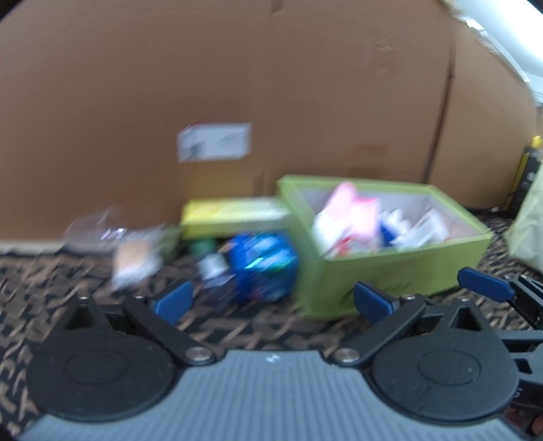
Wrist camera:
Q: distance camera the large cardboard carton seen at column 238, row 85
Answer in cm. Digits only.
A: 25.9
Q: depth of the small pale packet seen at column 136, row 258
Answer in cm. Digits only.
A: 26.0
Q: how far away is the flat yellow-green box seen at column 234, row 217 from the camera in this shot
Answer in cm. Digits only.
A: 28.3
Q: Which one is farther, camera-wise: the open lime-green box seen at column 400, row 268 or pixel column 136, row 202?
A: pixel column 136, row 202
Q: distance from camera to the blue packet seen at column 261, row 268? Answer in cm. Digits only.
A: 22.6
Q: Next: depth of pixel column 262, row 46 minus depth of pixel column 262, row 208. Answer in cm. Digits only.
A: -7.4
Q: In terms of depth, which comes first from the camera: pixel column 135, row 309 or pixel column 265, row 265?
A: pixel column 135, row 309
